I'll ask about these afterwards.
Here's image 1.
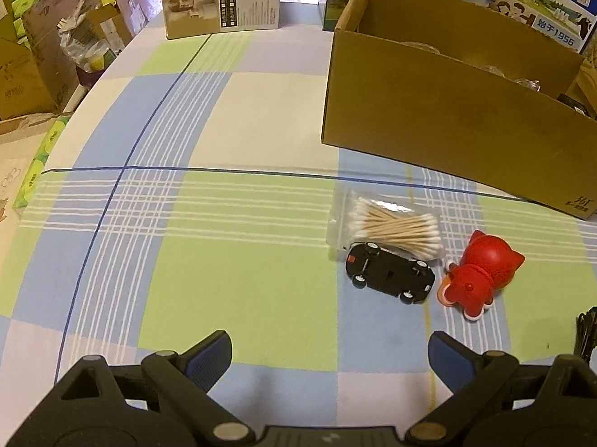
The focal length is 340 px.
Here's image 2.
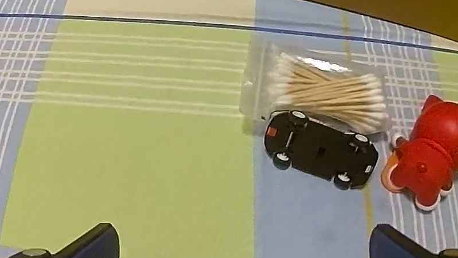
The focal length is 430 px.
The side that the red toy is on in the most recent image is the right.
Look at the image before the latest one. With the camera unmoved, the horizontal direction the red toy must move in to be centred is left.
